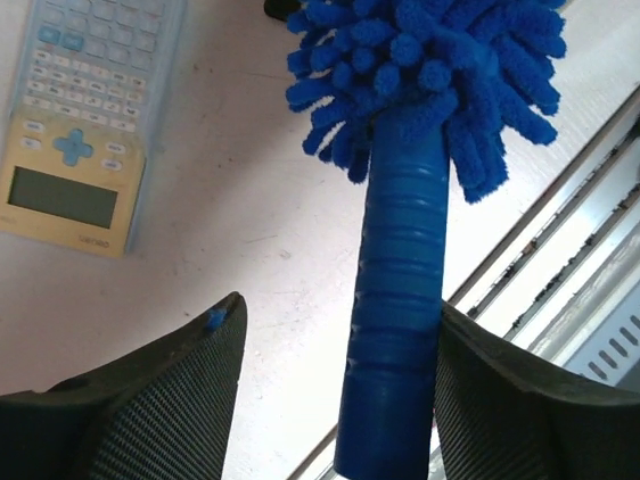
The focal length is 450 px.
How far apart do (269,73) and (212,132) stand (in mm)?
51

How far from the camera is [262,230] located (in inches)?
11.35

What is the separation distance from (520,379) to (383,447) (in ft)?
0.162

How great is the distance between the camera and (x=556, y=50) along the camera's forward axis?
0.130 metres

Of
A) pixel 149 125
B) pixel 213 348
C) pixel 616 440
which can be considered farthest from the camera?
pixel 149 125

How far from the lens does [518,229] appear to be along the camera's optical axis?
11.72 inches

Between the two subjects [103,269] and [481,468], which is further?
[103,269]

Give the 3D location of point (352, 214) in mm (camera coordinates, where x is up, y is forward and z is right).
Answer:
(16, 290, 21)

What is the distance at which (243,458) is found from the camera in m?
0.297

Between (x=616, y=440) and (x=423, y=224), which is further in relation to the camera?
(x=423, y=224)

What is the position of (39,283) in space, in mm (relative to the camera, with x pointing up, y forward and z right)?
(-27, 283, -175)

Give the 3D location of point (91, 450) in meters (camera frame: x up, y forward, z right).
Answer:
(-0.027, 0.058, -0.030)

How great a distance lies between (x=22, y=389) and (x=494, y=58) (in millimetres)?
324

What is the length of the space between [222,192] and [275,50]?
0.095 meters

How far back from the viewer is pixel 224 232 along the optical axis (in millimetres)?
287

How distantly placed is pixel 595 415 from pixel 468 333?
0.057 meters

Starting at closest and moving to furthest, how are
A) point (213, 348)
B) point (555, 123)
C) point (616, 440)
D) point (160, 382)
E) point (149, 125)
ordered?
point (616, 440), point (160, 382), point (213, 348), point (149, 125), point (555, 123)

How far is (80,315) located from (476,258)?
0.850 ft

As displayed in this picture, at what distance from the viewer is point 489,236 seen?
29.6 cm

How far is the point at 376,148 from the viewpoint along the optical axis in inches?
5.37

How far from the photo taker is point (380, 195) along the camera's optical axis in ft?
0.425

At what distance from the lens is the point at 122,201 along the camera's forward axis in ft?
0.882

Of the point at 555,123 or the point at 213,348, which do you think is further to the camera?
the point at 555,123
